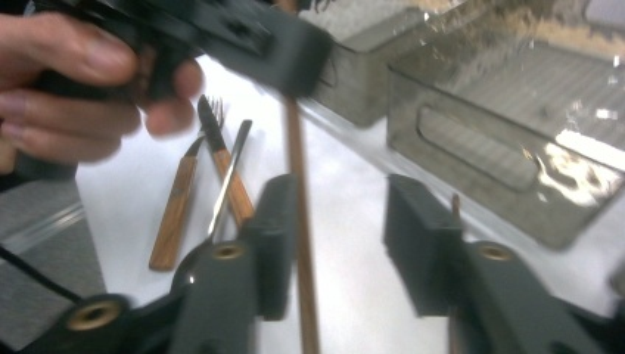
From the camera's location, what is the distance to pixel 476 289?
0.060m

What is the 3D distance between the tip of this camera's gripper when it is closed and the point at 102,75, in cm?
11.1

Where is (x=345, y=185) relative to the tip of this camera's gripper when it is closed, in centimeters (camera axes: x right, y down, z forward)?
(1.8, 0.0, 14.8)

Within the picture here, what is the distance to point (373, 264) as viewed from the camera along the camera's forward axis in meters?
0.211

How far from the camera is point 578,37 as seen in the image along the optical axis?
0.341 meters

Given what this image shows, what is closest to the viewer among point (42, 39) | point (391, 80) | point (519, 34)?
point (42, 39)

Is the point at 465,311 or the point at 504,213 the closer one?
the point at 465,311

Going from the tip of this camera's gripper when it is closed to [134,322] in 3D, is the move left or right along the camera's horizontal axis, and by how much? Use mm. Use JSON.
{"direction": "left", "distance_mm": 42}

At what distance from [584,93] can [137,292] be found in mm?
415

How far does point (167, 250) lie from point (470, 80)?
0.322 metres

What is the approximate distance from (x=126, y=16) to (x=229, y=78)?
0.264 m

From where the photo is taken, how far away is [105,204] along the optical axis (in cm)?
27.5

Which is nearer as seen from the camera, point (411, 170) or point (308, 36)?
point (308, 36)

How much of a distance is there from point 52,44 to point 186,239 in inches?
5.95

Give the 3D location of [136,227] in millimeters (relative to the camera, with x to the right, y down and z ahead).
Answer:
(-140, 41, 254)

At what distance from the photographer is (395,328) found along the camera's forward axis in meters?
0.183

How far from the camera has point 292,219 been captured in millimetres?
81

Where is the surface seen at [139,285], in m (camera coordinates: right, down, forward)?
(-0.119, 0.075, 0.220)

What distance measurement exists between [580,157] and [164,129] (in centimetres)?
20.9

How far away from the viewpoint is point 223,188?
25.8cm

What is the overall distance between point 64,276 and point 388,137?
115.2 centimetres

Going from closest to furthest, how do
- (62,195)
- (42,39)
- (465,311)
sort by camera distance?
1. (465,311)
2. (42,39)
3. (62,195)

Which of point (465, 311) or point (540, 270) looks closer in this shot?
point (465, 311)

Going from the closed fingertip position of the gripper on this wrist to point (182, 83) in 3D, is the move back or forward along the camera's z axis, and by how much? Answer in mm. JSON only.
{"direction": "forward", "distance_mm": 51}

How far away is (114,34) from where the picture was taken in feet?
0.456

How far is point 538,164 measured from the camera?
0.574 ft

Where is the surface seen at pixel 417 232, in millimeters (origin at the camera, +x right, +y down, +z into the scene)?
(26, 13, 78)
